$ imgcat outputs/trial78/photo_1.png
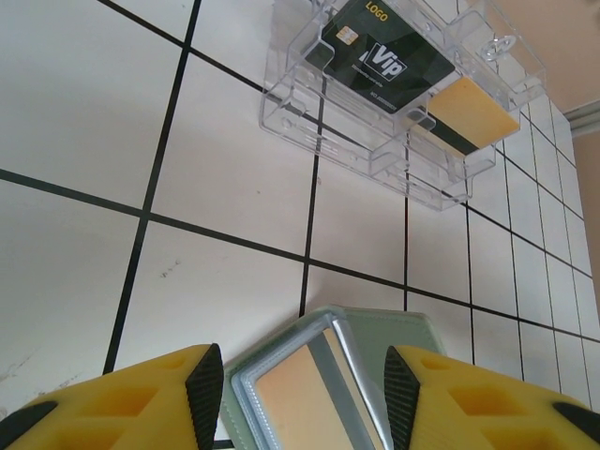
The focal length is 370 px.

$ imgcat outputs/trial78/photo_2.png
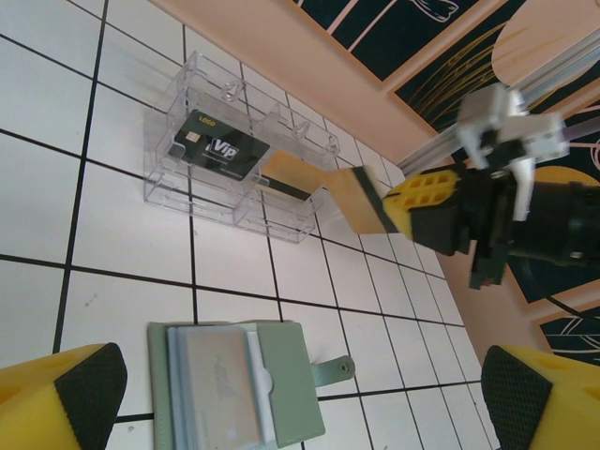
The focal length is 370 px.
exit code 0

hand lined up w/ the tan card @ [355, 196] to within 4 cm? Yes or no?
No

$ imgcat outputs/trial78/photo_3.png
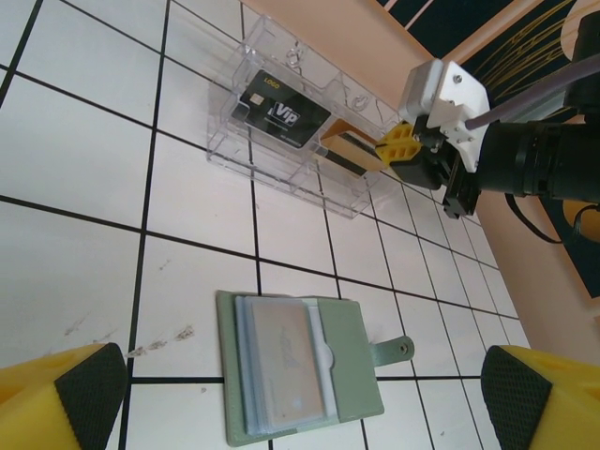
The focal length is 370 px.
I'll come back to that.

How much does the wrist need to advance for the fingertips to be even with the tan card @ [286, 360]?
13.9 cm

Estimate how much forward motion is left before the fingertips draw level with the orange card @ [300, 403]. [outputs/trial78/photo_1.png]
6.6 cm

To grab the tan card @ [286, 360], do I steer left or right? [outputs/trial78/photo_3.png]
Left

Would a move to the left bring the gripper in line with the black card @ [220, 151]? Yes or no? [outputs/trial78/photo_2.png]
Yes

